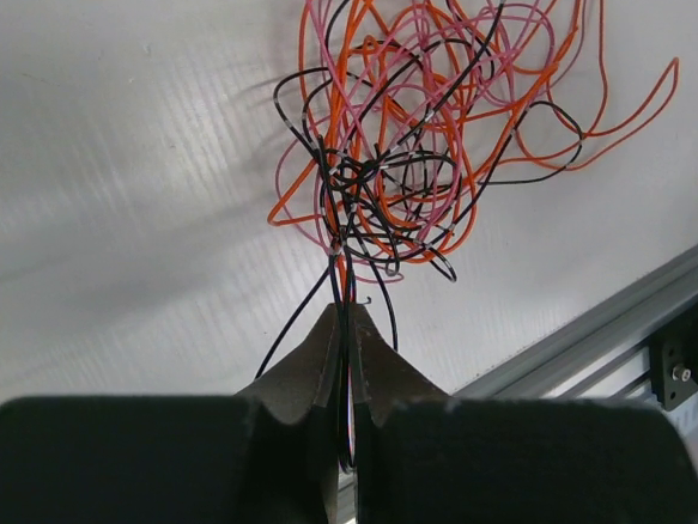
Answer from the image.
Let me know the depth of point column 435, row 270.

24.5 cm

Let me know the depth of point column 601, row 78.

26.6 cm

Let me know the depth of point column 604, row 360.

32.7 cm

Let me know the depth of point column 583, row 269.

29.6 cm

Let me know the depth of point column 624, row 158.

28.9 cm

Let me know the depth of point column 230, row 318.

20.4 cm

